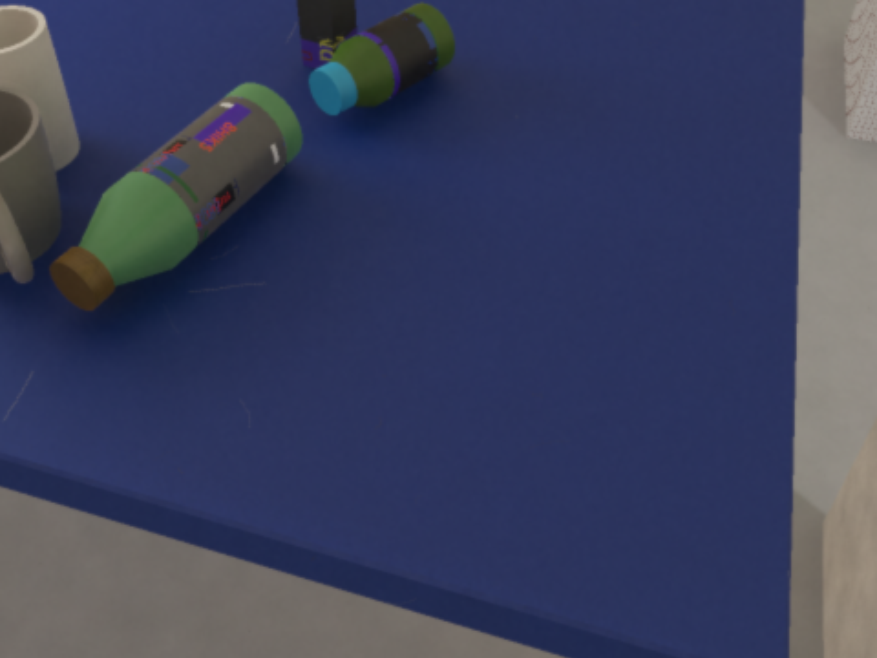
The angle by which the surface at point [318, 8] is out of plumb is 0°.
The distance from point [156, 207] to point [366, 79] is 7 inches.
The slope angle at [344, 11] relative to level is 90°.
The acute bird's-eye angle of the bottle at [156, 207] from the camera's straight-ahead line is 29°.
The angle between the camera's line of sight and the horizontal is 48°.
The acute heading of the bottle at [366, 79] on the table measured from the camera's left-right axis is 46°.
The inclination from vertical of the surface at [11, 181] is 2°.
